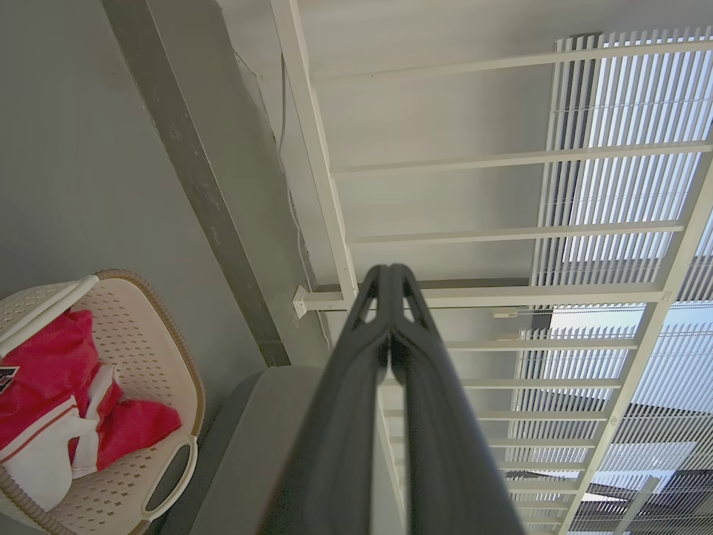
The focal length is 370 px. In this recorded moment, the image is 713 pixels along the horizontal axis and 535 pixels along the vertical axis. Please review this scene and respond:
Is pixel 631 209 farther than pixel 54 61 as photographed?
Yes

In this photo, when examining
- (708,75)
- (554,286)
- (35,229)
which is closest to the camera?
(35,229)

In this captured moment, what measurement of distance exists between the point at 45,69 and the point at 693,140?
3.890 feet

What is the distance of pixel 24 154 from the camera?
1.472 ft

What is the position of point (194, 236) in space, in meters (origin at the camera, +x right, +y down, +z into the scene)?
(-0.329, -0.063, 0.758)

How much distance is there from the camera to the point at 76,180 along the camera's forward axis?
514 millimetres

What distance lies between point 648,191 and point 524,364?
2.145ft

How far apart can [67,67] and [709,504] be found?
2962 millimetres

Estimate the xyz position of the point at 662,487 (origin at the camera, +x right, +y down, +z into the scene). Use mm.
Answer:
(1491, 1076, 1647)

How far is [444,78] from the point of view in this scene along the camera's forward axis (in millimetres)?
882

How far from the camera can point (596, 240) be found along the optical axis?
0.93m

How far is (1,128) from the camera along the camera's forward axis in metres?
0.42

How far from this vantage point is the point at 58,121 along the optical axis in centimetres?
48.8

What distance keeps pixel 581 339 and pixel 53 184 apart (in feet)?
4.29

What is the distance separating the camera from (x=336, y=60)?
2.861 feet

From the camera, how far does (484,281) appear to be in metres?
1.21

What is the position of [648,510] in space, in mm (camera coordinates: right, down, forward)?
(1536, 1287, 1788)

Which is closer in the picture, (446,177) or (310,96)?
(310,96)

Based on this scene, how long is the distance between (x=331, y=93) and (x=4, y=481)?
3.050ft

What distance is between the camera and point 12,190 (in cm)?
43.6

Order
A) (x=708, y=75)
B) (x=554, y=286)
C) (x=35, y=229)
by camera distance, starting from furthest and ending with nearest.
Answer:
(x=554, y=286)
(x=708, y=75)
(x=35, y=229)

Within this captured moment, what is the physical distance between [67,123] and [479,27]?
0.81 meters

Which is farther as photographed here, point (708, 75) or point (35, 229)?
point (708, 75)
